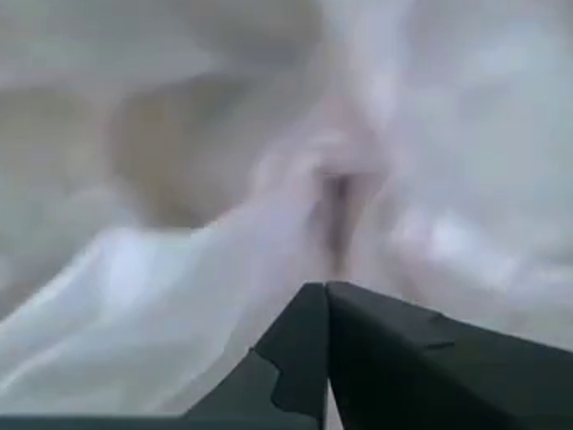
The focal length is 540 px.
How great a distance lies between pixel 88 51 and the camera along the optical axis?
0.778 ft

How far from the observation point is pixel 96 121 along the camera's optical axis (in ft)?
0.785

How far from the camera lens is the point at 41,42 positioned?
23.6 centimetres

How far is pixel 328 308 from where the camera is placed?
9.2 cm

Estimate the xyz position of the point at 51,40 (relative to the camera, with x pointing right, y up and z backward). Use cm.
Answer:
(-10.6, 7.9, -23.7)

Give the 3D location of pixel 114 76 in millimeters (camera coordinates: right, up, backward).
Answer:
(-78, 62, -237)

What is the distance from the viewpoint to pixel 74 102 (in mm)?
238

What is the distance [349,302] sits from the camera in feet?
0.293

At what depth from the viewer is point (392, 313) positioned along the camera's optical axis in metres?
0.083

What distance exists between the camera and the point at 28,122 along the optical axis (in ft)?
0.784

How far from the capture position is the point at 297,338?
0.078 metres

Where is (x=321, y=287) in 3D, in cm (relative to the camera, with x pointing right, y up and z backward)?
(0.7, -1.4, -10.1)
